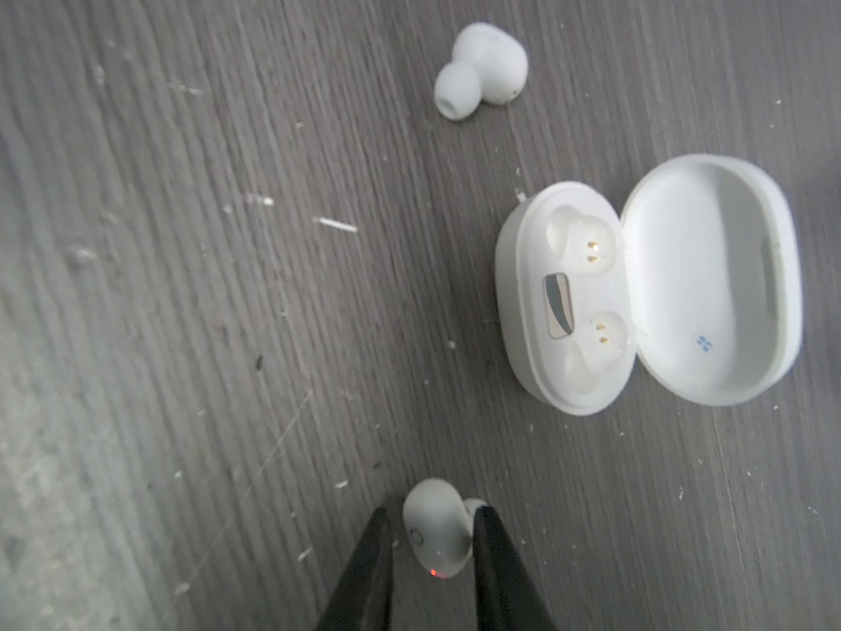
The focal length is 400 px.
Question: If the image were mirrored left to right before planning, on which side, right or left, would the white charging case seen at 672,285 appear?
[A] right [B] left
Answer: [B] left

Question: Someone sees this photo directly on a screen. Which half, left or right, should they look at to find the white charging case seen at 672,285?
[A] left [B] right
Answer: [B] right

